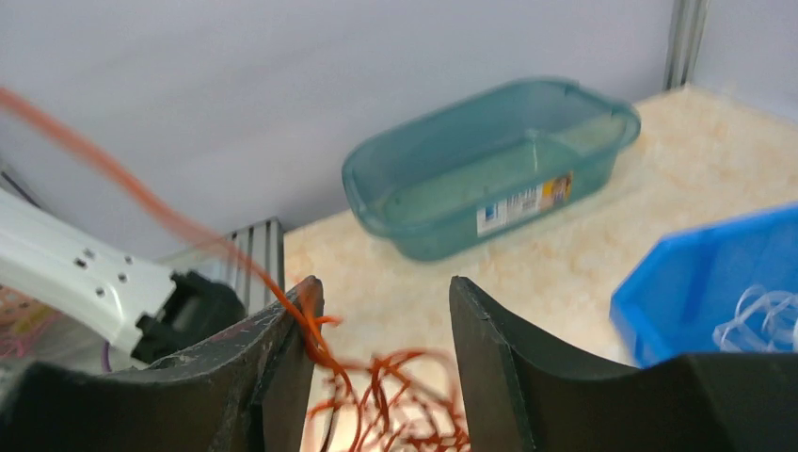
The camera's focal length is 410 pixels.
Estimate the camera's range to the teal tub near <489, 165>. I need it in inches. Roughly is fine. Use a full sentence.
The camera is separated from the teal tub near <489, 165> by 25 in.
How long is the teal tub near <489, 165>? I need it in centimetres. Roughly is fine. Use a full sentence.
Along its longest axis, the teal tub near <489, 165> measures 37 cm.
